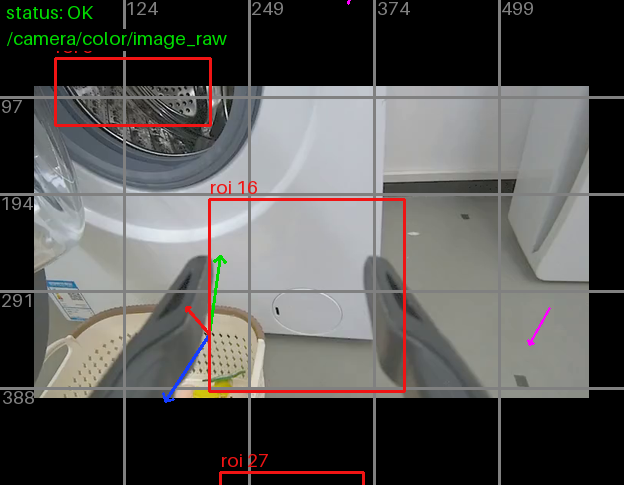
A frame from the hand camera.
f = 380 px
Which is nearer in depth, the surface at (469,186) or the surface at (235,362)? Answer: The surface at (235,362).
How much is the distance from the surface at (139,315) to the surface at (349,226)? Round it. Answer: 35 centimetres.
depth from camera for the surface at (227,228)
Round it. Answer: 53 centimetres.
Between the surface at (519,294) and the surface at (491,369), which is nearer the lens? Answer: The surface at (491,369).
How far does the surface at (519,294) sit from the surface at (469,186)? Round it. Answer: 36 centimetres.
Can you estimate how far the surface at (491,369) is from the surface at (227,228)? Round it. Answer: 46 centimetres.
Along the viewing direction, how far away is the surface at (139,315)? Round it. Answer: 56 centimetres.
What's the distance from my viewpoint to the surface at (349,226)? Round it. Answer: 50 centimetres.
